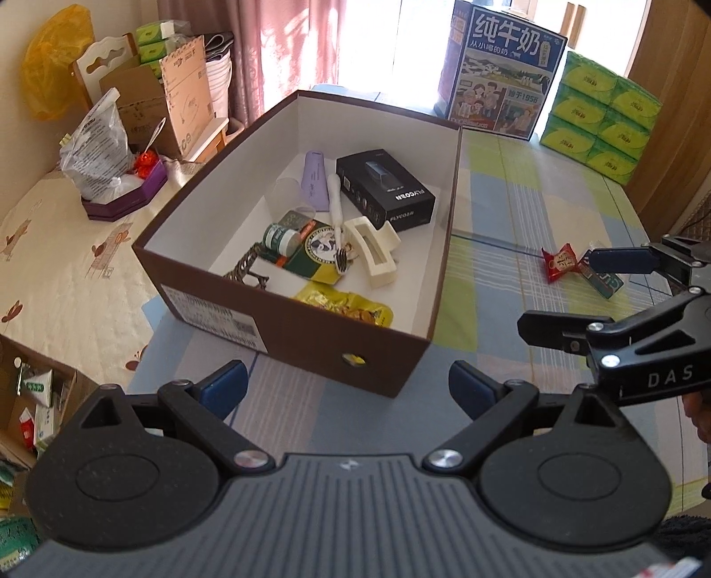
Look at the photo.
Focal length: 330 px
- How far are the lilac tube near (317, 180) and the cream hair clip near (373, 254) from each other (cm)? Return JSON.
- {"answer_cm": 15.0}
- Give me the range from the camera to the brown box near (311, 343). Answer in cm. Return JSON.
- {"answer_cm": 25.1}
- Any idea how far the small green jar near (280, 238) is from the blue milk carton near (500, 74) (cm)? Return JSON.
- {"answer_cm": 54.7}
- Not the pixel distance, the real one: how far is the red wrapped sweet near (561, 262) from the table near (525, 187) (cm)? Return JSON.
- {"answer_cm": 19.9}
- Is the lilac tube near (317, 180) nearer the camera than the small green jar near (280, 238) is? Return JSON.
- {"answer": false}
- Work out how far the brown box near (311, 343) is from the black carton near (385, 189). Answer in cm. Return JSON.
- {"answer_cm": 23.6}
